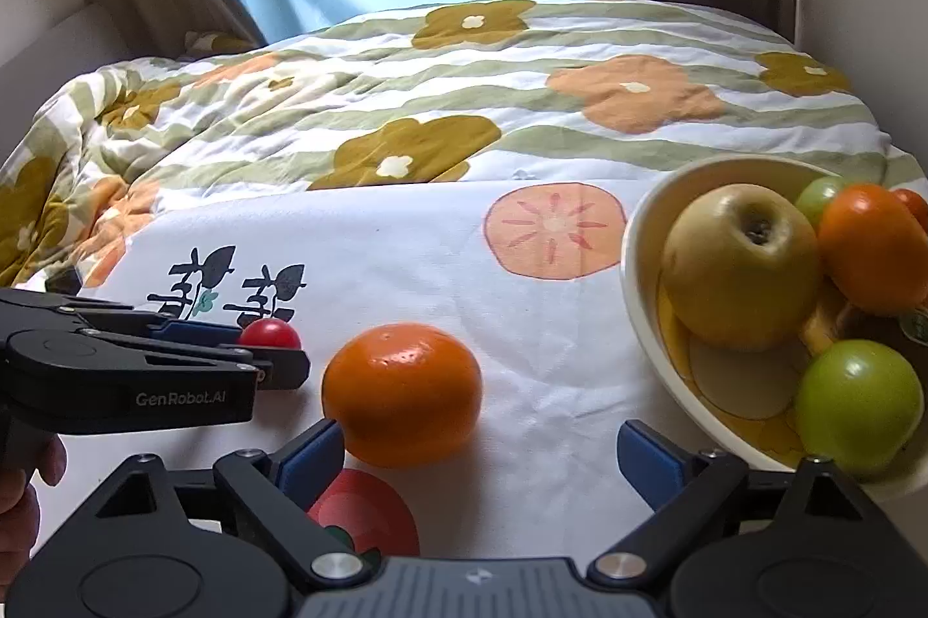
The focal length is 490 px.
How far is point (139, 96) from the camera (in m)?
0.952
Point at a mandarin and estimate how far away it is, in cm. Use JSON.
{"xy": [404, 385], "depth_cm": 16.4}
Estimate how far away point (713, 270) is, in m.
0.168
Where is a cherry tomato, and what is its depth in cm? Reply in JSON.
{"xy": [274, 332], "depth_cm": 21.2}
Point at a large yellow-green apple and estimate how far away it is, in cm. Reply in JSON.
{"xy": [742, 276], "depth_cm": 16.1}
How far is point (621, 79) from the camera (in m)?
0.719
